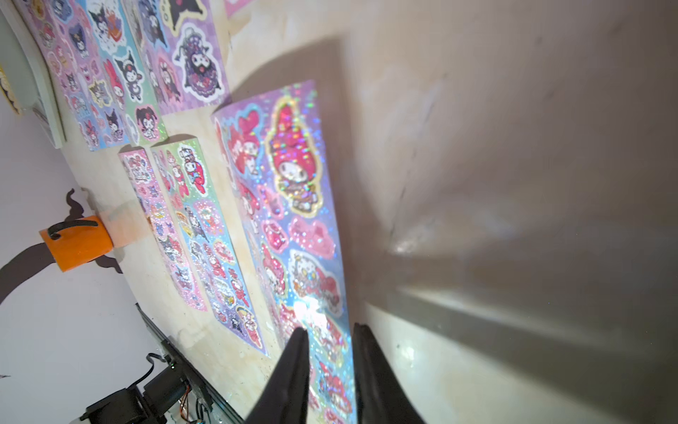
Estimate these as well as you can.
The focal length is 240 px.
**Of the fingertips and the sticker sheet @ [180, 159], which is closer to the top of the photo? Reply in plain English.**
The sticker sheet @ [180, 159] is nearer the top of the photo than the fingertips.

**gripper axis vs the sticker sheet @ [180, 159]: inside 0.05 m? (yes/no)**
No

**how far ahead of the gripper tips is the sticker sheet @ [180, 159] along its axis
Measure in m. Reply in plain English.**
The forward offset of the sticker sheet @ [180, 159] from the gripper's fingertips along the gripper's pointing direction is 0.099 m.

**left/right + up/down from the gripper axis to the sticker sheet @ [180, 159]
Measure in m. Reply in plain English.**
In the tool frame, pointing the fingers straight at the sticker sheet @ [180, 159] calls for a shift of 0.108 m left and 0.039 m up.

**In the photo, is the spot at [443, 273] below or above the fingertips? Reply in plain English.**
In the photo, the spot at [443, 273] is above the fingertips.

